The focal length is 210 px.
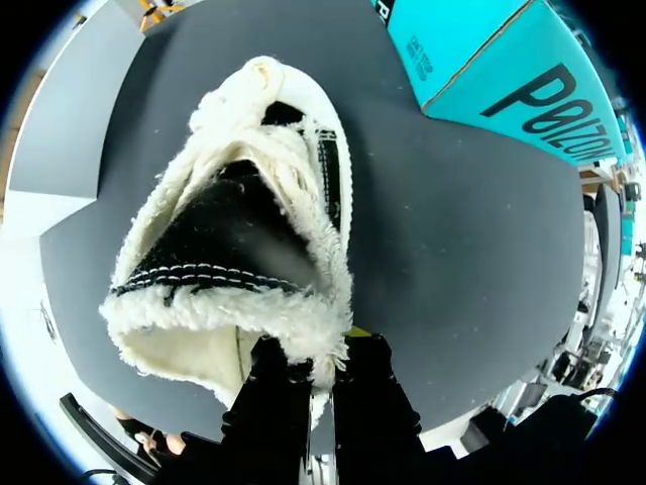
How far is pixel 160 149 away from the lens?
14.0 cm

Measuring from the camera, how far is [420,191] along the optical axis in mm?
150

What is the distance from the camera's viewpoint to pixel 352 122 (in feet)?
0.48

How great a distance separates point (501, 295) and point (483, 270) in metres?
0.05

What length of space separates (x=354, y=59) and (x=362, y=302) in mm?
213

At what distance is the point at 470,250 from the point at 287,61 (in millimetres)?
234

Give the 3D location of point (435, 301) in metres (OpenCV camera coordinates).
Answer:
(0.093, 0.051, 0.154)

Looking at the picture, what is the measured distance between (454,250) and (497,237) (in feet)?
0.19

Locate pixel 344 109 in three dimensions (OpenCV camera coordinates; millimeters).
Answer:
(17, -102, 146)

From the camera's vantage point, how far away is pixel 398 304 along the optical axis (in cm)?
15.3

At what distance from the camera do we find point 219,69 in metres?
0.14

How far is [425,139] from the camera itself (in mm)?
149

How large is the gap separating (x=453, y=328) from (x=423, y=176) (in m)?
0.14

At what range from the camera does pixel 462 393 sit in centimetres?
16.2

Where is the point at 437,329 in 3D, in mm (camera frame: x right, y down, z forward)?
(100, 79, 155)

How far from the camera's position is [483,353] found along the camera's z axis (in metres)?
0.16

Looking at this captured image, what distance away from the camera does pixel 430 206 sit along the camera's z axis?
0.15 metres
